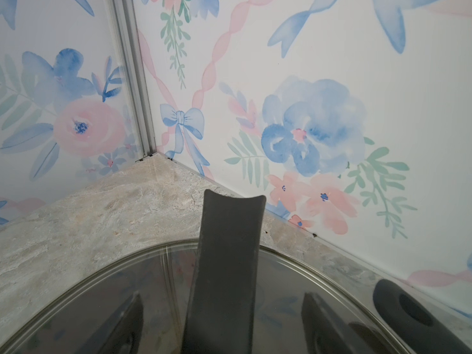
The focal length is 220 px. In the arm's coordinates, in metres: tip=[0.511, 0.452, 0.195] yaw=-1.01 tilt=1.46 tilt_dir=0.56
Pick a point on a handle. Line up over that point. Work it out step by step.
Handle: pixel (226, 255)
Going straight down, the gripper lands at: (228, 315)
Error right in the image: about -0.002 m
Error up in the image: about 0.026 m
Image right, in the arm's axes = (cos(yaw), sin(yaw)) = (cos(-1.01), sin(-1.01)) = (0.532, -0.847)
Image up, in the arm's axes = (-sin(yaw), cos(yaw)) = (0.847, 0.532)
Move = error right * image right + error up * image up = -0.002 * (0.532, -0.847) + 0.026 * (0.847, 0.532) = (0.021, 0.016) m
New position = tip + move = (0.511, 0.452) + (0.021, 0.016) = (0.532, 0.468) m
Length of the move = sqrt(0.021^2 + 0.016^2) = 0.026 m
Lined up to begin with (within 0.02 m)? 0.026 >= 0.02, so no
